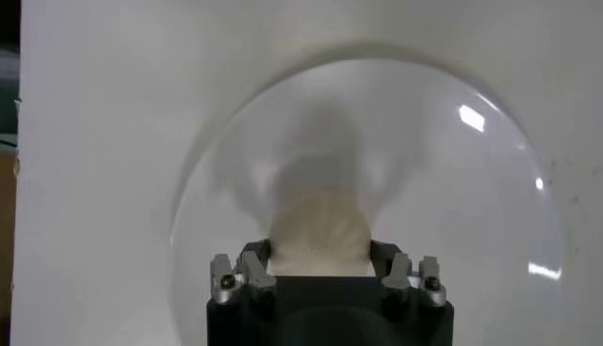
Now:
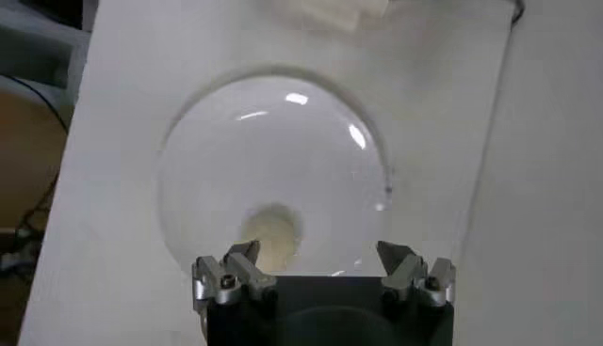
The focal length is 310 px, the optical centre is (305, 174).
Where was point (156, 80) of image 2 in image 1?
[146, 108]
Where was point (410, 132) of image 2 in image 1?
[575, 114]
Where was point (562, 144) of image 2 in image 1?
out of view
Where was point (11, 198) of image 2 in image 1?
hidden
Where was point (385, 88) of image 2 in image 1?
[525, 49]
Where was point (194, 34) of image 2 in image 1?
[194, 17]
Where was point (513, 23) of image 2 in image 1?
out of view
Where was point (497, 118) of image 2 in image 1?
out of view
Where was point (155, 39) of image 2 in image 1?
[133, 40]
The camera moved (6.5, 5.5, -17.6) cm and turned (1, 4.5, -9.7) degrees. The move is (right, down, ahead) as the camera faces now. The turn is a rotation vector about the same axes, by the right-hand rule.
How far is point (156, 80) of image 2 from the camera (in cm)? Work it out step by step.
Match in image 1: (146, 108)
Lens distortion: small
With the camera's turn undone = (146, 108) rotated by (-1, -4.5, 9.7) degrees = (129, 82)
Parallax in x = 129 − 156 = -27 px
Pixels from centre = 129 − 305 = -176 px
Depth = (focal length × move right − pixels from centre × move ahead) / parallax = (310 × 6.5 − (-176) × (-17.6)) / (-27) = (2015 − 3097.6) / (-27) = -1082.6 / (-27) = 40.1 cm
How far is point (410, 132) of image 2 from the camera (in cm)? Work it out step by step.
Match in image 1: (575, 114)
Lens distortion: small
With the camera's turn undone = (575, 114) rotated by (-1, -4.5, 9.7) degrees = (540, 164)
Parallax in x = 540 − 410 = 130 px
Pixels from centre = 540 − 305 = 235 px
Depth = (focal length × move right − pixels from centre × move ahead) / parallax = (310 × 6.5 − 235 × (-17.6)) / 130 = (2015 − (-4136)) / 130 = 6151 / 130 = 47.3 cm
